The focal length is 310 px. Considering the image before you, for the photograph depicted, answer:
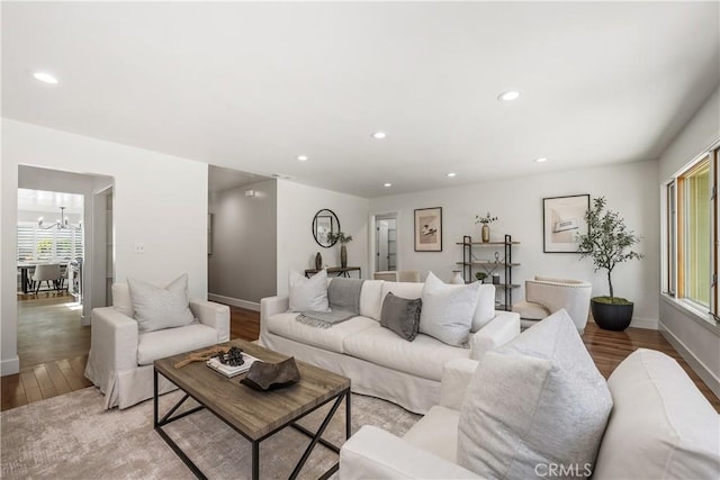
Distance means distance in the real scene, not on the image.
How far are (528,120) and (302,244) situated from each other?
13.4ft

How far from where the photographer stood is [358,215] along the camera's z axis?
6.97 meters

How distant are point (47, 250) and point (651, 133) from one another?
1271 centimetres

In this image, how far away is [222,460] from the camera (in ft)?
5.69

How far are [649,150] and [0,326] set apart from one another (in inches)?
276

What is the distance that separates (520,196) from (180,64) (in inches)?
199

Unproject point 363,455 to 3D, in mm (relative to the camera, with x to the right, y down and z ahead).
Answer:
(12, 639, 925)

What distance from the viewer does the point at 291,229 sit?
5555mm

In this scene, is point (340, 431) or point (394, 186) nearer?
point (340, 431)

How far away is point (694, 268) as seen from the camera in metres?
3.35

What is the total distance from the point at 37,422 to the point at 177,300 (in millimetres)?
1120

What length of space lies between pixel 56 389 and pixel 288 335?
188cm

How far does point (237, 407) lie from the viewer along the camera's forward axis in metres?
1.49

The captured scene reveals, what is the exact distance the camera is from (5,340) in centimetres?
279

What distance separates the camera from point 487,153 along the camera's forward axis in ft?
12.4

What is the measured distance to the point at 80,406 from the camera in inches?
90.5

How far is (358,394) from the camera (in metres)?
2.50

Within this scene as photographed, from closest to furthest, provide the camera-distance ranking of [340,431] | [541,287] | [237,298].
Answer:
[340,431], [541,287], [237,298]

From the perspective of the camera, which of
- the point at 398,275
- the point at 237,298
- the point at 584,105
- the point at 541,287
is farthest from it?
the point at 237,298

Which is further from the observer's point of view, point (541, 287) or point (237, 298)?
point (237, 298)

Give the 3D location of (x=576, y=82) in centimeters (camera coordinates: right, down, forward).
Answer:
(147, -107, 212)

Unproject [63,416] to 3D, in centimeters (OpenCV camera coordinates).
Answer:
(-205, 122, 216)

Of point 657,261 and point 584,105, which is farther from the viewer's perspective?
point 657,261
